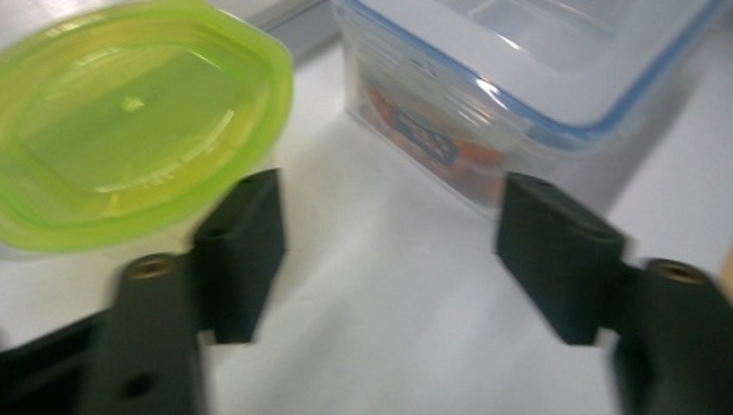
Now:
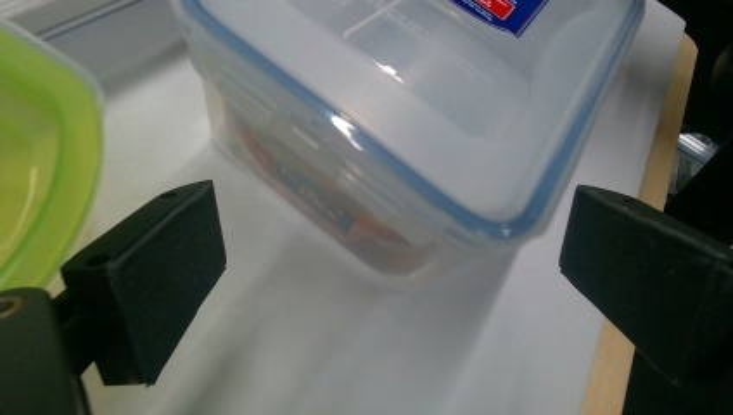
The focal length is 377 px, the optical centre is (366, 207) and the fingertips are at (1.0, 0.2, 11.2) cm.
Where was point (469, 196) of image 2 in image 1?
[554, 109]
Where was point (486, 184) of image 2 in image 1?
[570, 101]
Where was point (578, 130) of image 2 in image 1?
[666, 63]
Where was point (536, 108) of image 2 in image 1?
[622, 46]
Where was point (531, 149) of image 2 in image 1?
[615, 78]
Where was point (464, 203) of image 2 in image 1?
[549, 113]
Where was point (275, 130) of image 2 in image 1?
[398, 78]
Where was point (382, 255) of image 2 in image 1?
[480, 185]
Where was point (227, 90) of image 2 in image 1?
[366, 50]
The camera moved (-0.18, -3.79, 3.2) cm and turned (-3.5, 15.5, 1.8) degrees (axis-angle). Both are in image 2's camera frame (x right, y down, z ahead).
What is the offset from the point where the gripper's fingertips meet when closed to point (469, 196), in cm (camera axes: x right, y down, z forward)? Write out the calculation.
Match in image 1: (554, 109)
Lens distortion: small
With the camera's turn undone = (554, 109) rotated by (3.5, -15.5, -1.8) degrees = (438, 90)
Disparity in y = 90 − 196 = -106 px
Pixels from centre = 90 − 207 = -117 px
Depth = (focal length × move down − pixels from centre × move ahead) / disparity = (377 × (-3.79) − (-117) × 3.2) / (-106) = (-1428.83 − (-374.4)) / (-106) = -1054.43 / (-106) = 9.9 cm
Right of the camera = (x − centre x) × depth / focal length = (469 − 366) × 9.9 / 377 = 2.7 cm
Down from the camera = (y − centre y) × depth / focal length = (196 − 207) × 9.9 / 377 = -0.3 cm
Offset = (right, down, depth) − fingertips = (2.7, -0.3, 9.9) − (1.0, 0.2, 11.2) = (1.7, -0.5, -1.3) cm
Between the fingers? yes
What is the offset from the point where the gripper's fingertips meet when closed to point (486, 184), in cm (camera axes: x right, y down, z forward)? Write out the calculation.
Match in image 1: (570, 101)
Lens distortion: small
With the camera's turn undone = (570, 101) rotated by (3.5, -15.5, -1.8) degrees = (452, 83)
Disparity in y = 83 − 184 = -101 px
Pixels from centre = 83 − 207 = -124 px
Depth = (focal length × move down − pixels from centre × move ahead) / disparity = (377 × (-3.79) − (-124) × 3.2) / (-101) = (-1428.83 − (-396.8)) / (-101) = -1032.03 / (-101) = 10.2 cm
Right of the camera = (x − centre x) × depth / focal length = (486 − 366) × 10.2 / 377 = 3.2 cm
Down from the camera = (y − centre y) × depth / focal length = (184 − 207) × 10.2 / 377 = -0.6 cm
Offset = (right, down, depth) − fingertips = (3.2, -0.6, 10.2) − (1.0, 0.2, 11.2) = (2.2, -0.8, -1.0) cm
Between the fingers? maybe
